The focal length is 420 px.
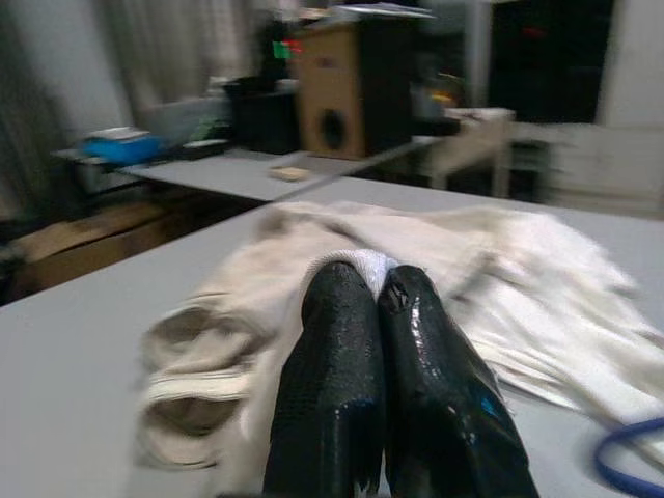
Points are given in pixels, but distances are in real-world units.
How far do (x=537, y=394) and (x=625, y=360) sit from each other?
0.278 ft

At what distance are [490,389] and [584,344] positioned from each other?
36.1 cm

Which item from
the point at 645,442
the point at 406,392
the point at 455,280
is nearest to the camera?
the point at 406,392

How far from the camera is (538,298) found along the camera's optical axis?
1.371ft

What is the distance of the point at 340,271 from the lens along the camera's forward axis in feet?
0.28

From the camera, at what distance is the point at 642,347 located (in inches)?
14.05

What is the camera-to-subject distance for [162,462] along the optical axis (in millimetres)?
308

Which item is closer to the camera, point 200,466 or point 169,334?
point 200,466

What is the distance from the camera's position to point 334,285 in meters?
0.08

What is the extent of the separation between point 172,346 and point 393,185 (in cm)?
62.0

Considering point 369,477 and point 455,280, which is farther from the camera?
point 455,280

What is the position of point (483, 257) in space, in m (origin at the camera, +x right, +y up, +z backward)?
(0.152, -0.011, -0.429)

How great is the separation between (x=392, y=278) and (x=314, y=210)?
46.2 cm

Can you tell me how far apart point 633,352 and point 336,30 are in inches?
36.90

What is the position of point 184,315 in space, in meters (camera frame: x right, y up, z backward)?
(-0.147, -0.067, -0.410)

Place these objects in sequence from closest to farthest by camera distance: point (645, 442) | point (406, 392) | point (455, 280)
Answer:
point (406, 392), point (645, 442), point (455, 280)

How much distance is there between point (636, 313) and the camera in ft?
1.35

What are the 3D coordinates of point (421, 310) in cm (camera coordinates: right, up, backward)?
(1.5, -1.1, -7.3)

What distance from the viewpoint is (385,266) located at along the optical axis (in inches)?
3.72

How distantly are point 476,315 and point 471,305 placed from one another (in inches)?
0.57

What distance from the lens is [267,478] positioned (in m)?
0.06

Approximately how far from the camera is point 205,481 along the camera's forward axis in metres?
0.29

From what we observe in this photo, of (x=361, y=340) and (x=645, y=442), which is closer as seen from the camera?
(x=361, y=340)
